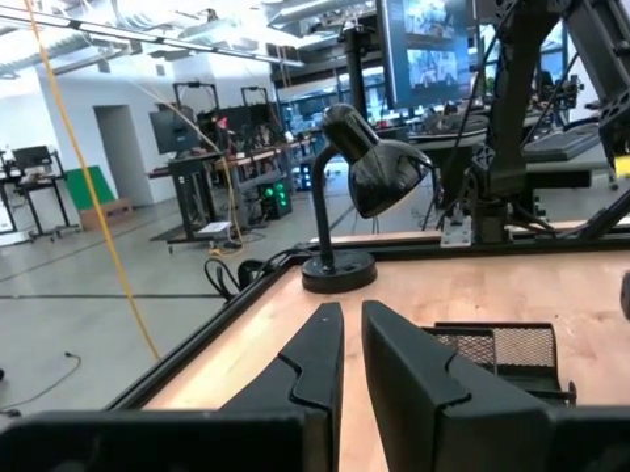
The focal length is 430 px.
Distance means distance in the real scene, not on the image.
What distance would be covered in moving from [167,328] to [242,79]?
13.771ft

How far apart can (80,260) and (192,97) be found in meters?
2.450

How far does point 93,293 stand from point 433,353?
416.8 centimetres

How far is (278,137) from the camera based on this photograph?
17.868 feet

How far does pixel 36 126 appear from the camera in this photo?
582.7cm

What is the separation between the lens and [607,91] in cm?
43.1

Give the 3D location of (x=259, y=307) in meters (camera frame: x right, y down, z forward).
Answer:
(-0.088, 0.113, 0.667)

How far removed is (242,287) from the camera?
0.768 meters

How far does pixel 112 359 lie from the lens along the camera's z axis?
2.434m

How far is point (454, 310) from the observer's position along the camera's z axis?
55.2cm

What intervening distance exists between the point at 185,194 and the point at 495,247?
423.0 cm

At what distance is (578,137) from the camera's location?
4.085 feet

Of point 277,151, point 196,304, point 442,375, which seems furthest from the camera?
point 277,151

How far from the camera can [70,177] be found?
6.048 meters

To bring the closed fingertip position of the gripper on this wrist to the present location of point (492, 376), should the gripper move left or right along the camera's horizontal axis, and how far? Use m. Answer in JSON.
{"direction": "right", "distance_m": 0.020}

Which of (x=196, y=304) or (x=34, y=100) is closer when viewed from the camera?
(x=196, y=304)

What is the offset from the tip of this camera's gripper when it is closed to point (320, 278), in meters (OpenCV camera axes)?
(0.001, 0.048, 0.567)

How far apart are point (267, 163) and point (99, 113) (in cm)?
273.4

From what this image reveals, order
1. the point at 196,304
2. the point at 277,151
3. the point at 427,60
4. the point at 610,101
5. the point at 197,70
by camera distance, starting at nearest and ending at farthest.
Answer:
the point at 610,101 → the point at 427,60 → the point at 196,304 → the point at 277,151 → the point at 197,70

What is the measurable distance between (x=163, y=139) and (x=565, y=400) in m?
4.422

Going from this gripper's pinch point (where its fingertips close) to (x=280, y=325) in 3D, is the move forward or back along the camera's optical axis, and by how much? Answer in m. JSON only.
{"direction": "forward", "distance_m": 0.484}

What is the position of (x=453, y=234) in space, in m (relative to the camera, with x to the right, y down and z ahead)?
(0.254, -0.003, 0.785)

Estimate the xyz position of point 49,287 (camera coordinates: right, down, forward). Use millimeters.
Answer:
(-2597, 507, 4073)

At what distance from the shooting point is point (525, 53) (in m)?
0.563

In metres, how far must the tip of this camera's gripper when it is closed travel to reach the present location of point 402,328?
0.025

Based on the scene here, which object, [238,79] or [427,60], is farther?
[238,79]
